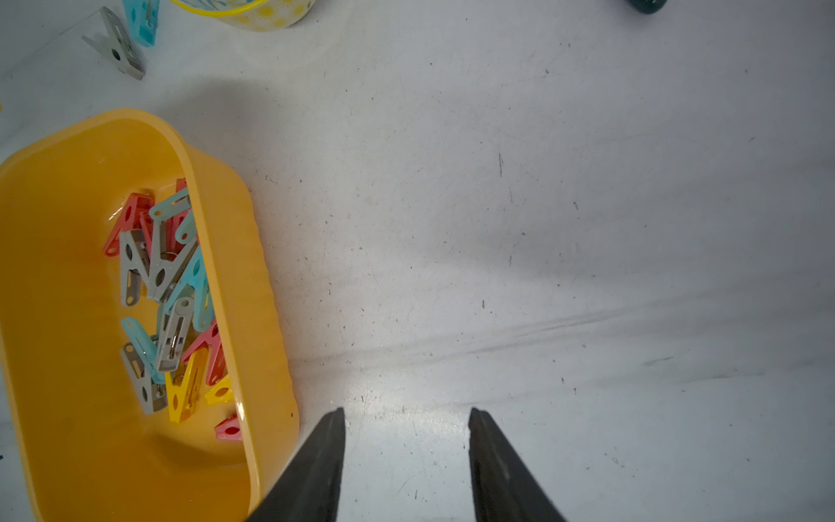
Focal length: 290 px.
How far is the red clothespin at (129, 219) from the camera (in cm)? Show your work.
Real size ≈ 6.0 cm
Edge pixels: (107, 256), (145, 194)
Size in the image = √((145 − 107)² + (256 − 194)²) = 73 px
Distance = focal length × real size ÷ size in the image = 290 × 6.0 ÷ 73 = 23.8 cm
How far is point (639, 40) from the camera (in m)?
0.177
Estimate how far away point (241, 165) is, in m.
0.224
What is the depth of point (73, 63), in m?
0.249
